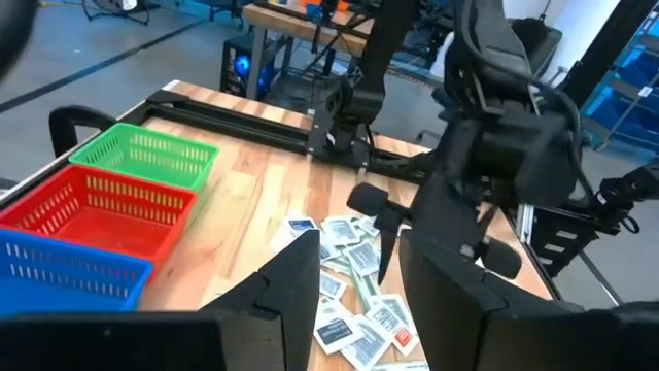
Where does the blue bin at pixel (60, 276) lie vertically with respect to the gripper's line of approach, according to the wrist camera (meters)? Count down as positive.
+0.135

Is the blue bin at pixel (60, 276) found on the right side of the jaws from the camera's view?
no

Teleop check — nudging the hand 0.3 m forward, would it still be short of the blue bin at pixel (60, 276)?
no

